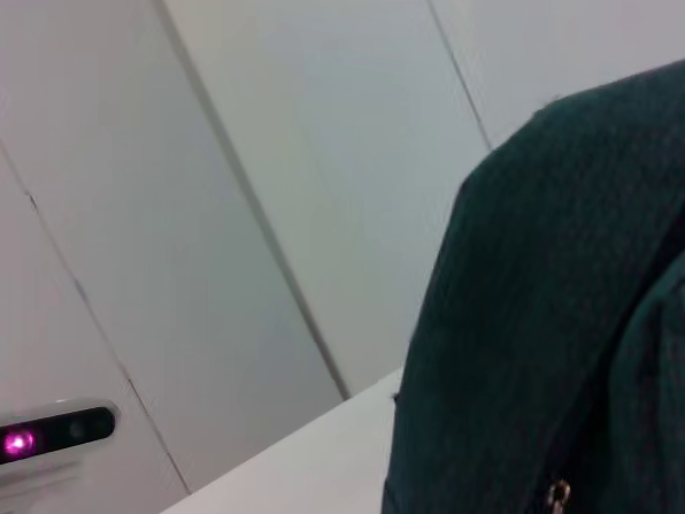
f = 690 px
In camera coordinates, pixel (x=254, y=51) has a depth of 1.041 meters.
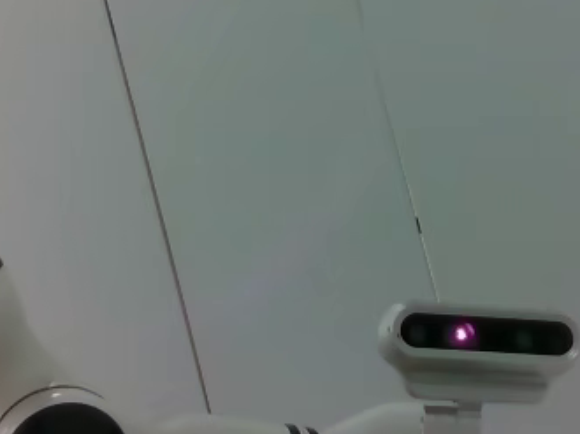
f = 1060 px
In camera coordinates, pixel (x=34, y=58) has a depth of 1.764 meters.
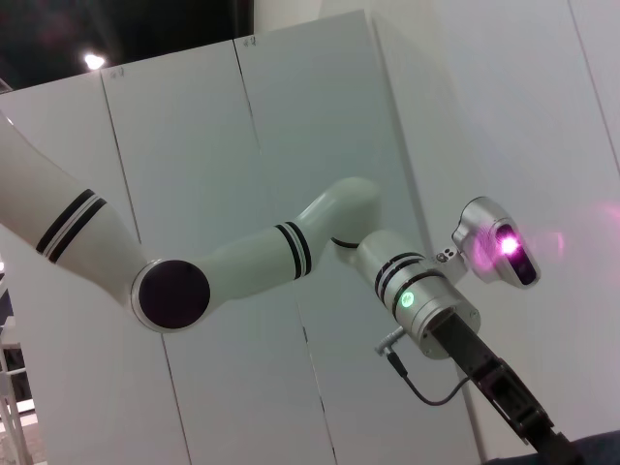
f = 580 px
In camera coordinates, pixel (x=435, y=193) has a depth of 1.443 meters.
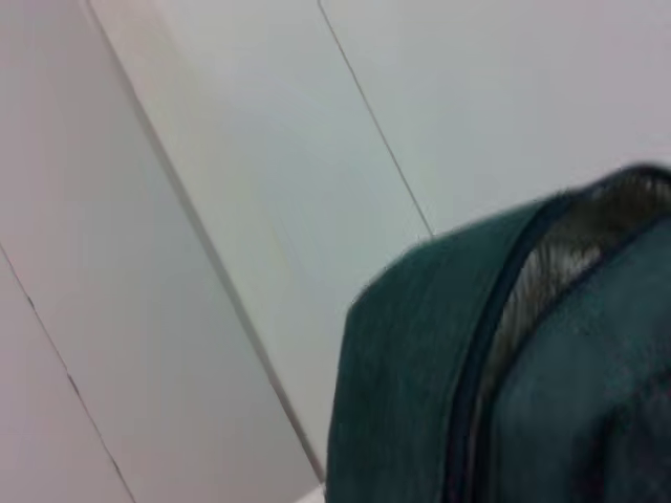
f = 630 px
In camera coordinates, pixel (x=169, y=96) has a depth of 1.227 meters.
